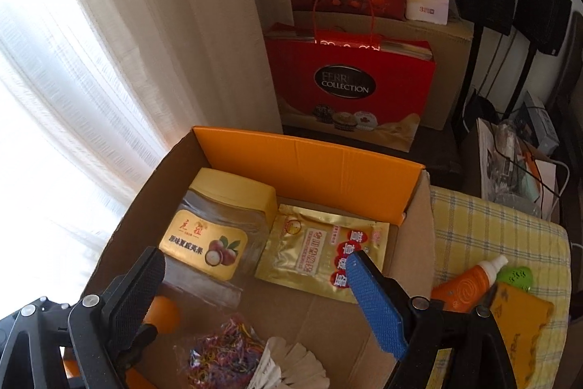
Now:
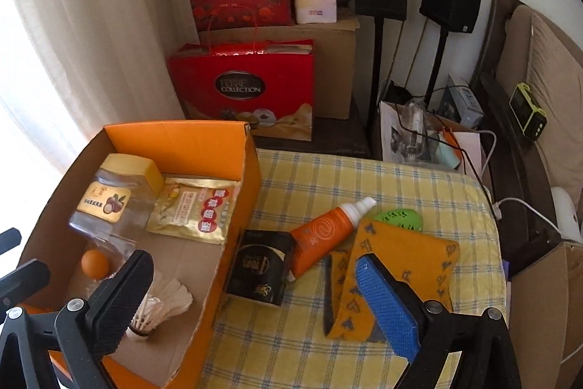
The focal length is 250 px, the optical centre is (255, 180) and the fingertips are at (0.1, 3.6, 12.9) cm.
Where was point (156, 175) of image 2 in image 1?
[273, 206]
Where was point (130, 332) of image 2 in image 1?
out of view
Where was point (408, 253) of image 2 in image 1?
[524, 317]
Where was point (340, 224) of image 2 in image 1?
[481, 286]
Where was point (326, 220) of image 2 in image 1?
[470, 282]
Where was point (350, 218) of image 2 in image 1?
[490, 281]
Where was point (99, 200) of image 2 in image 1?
[197, 243]
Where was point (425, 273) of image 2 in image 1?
[528, 333]
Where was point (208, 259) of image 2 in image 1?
[342, 322]
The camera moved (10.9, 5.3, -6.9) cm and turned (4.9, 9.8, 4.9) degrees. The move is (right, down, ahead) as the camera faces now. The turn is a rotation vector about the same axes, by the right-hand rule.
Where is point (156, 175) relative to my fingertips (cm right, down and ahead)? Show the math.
Same point in image 1: (273, 206)
Lens distortion: too large to triangulate
Estimated depth: about 30.8 cm
Right of the camera: about -12.9 cm
Down from the camera: about -0.7 cm
Offset = (right, down, depth) - fingertips = (-12.9, -0.7, 30.8) - (0.1, 3.6, 12.9) = (-13.0, -4.3, 17.9) cm
Would the fingertips close on that exact spot? no
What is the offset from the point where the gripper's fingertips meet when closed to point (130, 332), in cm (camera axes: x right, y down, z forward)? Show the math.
Same point in image 1: out of view, so can't triangulate
Estimated depth: about 19.4 cm
Right of the camera: about -12.5 cm
Down from the camera: about 15.2 cm
Offset = (right, down, depth) - fingertips = (-12.5, 15.2, 19.4) - (0.1, 3.6, 12.9) = (-12.6, 11.6, 6.5) cm
Would the fingertips close on that exact spot? no
